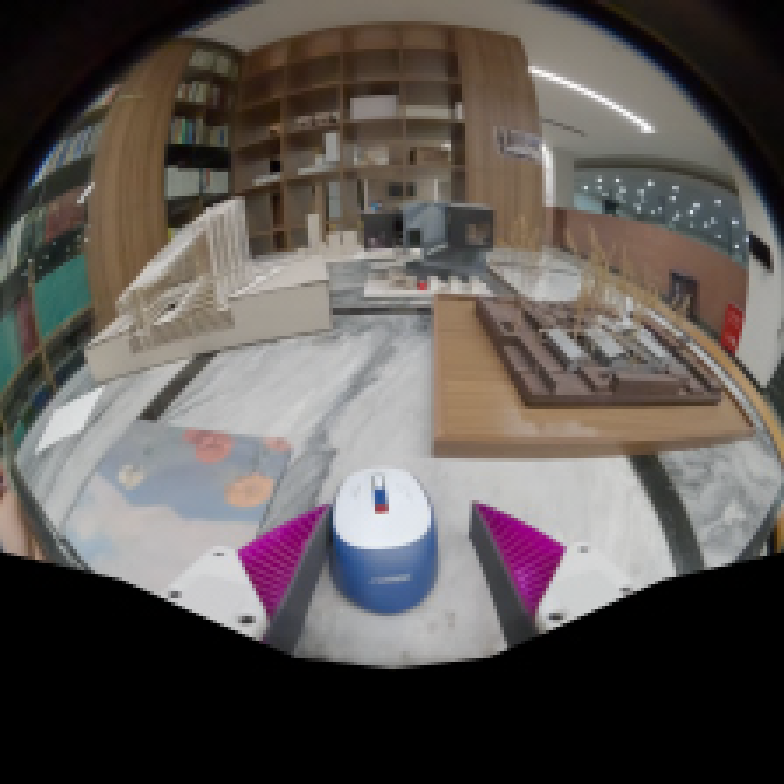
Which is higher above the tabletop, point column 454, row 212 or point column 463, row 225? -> point column 454, row 212
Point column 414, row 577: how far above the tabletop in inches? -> 1.6in
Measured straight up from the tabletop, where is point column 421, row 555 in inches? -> 2.0in
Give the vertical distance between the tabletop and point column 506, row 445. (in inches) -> 0.6in
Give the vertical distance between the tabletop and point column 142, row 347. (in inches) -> 1.8in
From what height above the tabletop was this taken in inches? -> 7.7in
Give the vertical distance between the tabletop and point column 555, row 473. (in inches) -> 0.0in
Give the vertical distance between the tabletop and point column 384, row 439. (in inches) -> 0.0in
